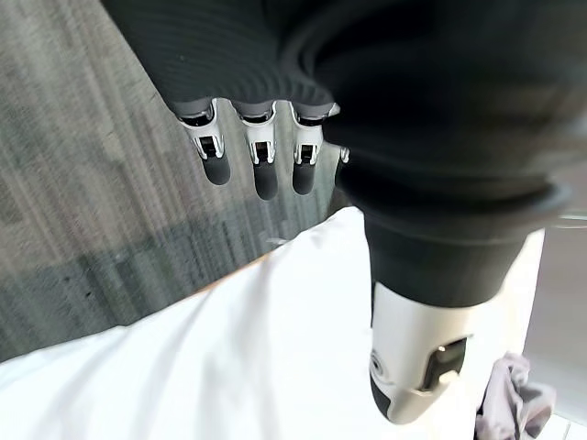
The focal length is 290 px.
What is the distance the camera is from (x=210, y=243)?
0.72 metres

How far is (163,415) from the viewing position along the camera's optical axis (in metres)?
0.19

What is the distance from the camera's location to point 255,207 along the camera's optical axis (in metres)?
0.81

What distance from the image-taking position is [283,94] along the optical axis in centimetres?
8.0

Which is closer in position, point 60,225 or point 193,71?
point 193,71

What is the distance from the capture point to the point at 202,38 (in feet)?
0.20

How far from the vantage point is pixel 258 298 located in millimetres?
293

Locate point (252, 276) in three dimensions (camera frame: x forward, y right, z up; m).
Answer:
(0.330, -0.054, -0.046)

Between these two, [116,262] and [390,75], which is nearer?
[390,75]

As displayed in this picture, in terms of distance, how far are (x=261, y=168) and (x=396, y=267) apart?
125 mm

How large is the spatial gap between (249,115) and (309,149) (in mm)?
39

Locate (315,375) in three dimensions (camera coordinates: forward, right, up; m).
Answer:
(0.216, 0.012, -0.105)

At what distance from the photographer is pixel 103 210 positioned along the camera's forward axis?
1.784ft

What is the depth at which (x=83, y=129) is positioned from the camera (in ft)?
1.67

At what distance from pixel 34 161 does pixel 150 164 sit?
0.18 meters

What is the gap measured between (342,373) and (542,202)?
0.20 metres

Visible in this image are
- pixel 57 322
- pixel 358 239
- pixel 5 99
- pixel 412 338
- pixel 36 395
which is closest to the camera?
pixel 412 338

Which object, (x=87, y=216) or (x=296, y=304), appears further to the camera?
(x=87, y=216)

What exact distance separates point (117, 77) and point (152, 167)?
168 mm

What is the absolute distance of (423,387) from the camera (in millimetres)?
77

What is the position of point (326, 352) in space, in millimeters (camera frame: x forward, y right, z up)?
(234, 22, -94)

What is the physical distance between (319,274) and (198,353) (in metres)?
0.15

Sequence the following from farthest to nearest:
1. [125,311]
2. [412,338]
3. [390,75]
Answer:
1. [125,311]
2. [412,338]
3. [390,75]
